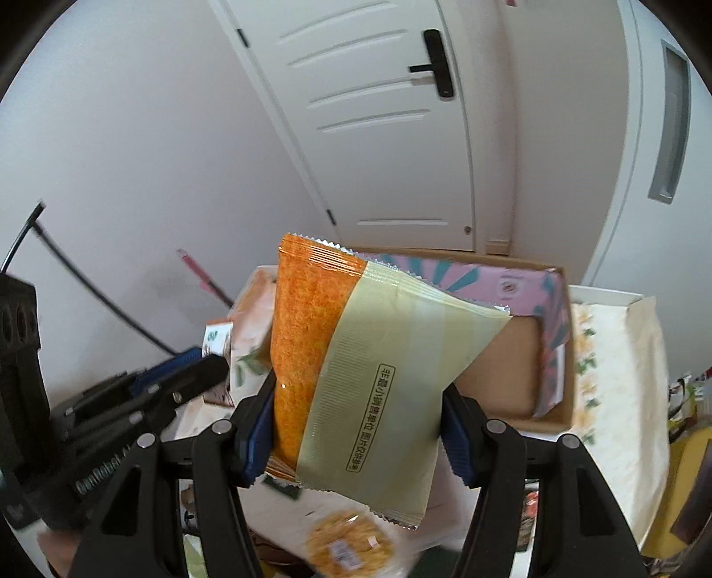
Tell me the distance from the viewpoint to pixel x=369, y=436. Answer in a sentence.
The range from the camera to pixel x=369, y=436 is 82 millimetres.
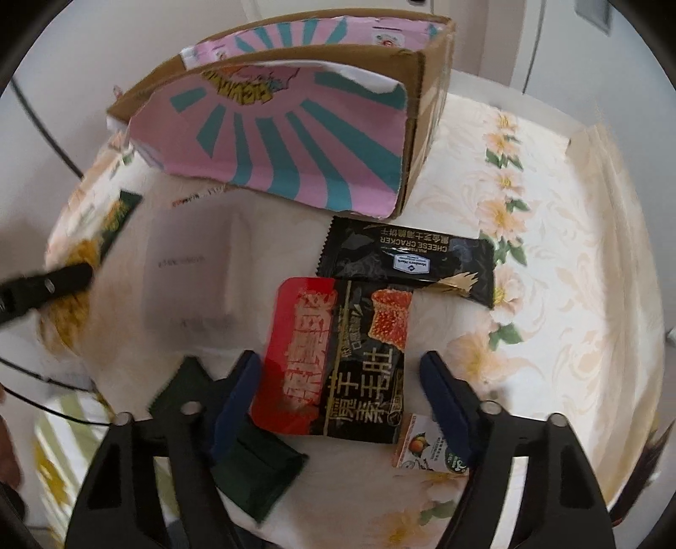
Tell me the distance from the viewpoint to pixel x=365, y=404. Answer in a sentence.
The range from the camera to pixel x=365, y=404 is 102 millimetres.
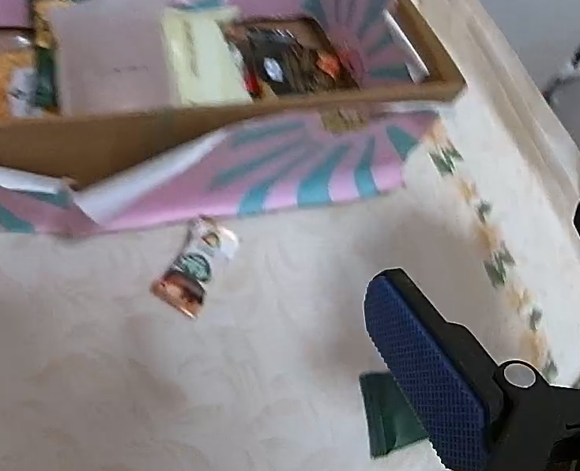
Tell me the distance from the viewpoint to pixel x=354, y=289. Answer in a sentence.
The range from the camera to pixel x=354, y=289 is 309 millimetres.
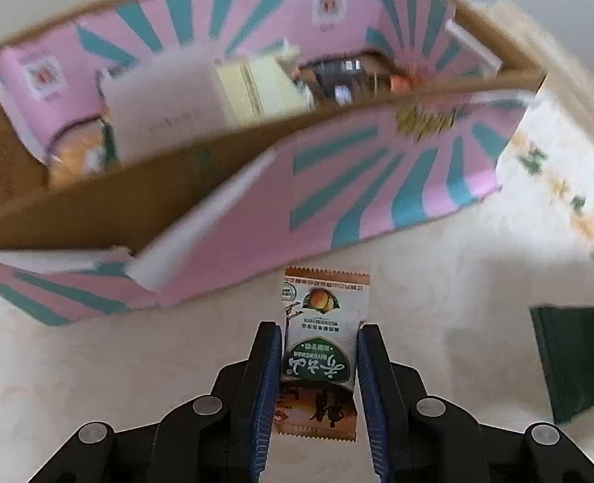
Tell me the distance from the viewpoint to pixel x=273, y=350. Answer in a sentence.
The range from the camera to pixel x=273, y=350 is 109 millimetres.
